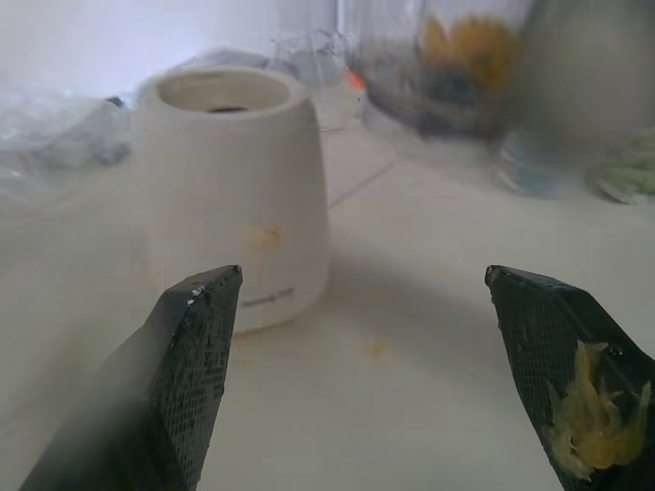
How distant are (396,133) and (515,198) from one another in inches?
7.64

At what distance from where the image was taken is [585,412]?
6.3 cm

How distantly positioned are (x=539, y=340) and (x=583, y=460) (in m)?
0.021

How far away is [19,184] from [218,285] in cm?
42.1

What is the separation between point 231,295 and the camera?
0.312ft

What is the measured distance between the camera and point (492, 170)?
0.497 metres

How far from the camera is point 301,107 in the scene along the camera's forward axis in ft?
0.757

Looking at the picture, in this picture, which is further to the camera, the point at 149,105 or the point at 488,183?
the point at 488,183

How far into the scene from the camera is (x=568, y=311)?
0.227 ft

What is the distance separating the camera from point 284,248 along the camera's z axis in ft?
0.832

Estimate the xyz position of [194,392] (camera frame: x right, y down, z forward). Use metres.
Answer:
(-0.022, 0.025, 0.069)

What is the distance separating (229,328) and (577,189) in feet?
1.665

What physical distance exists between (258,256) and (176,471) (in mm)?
189

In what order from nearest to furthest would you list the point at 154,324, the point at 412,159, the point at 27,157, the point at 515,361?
the point at 154,324 < the point at 515,361 < the point at 27,157 < the point at 412,159

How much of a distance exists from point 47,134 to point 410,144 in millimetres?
432

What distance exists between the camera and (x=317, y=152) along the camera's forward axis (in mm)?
257

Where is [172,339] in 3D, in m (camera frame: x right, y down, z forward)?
(-0.024, 0.015, 0.063)

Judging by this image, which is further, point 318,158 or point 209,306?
point 318,158

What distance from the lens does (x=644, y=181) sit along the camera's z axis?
0.446m

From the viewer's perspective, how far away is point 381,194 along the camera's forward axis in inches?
17.32

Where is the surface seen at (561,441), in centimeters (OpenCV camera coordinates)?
(4.2, 3.5, 6.9)

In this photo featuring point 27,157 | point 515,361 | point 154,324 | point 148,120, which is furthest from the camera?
point 27,157

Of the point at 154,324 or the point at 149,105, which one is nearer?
the point at 154,324
